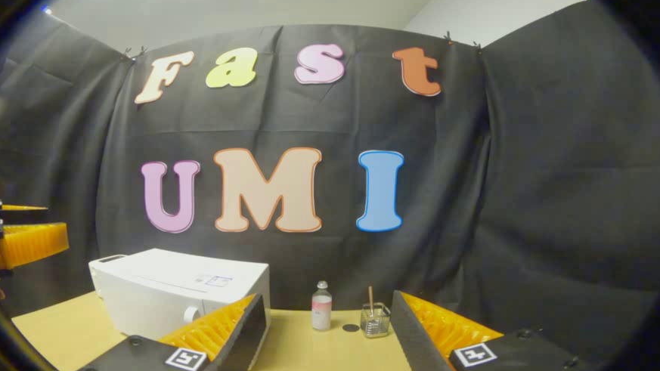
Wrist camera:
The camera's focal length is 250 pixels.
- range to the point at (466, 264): 804 millimetres
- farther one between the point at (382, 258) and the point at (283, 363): The point at (382, 258)
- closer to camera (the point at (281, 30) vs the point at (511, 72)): The point at (511, 72)
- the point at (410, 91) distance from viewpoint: 867 millimetres
